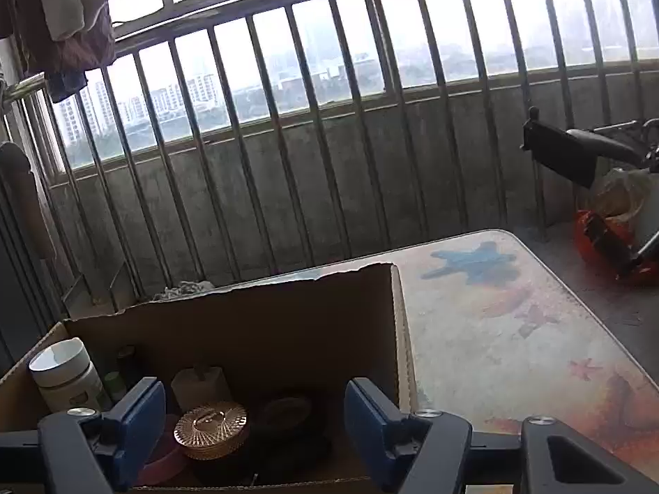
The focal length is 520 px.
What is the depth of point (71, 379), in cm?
48.5
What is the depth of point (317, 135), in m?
1.724
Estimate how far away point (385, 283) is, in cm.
43.4
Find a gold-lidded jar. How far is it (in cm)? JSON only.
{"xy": [211, 429], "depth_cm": 43.9}
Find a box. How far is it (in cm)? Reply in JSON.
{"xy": [323, 331], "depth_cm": 48.7}
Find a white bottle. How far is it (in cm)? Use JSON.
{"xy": [68, 382], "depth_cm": 48.3}
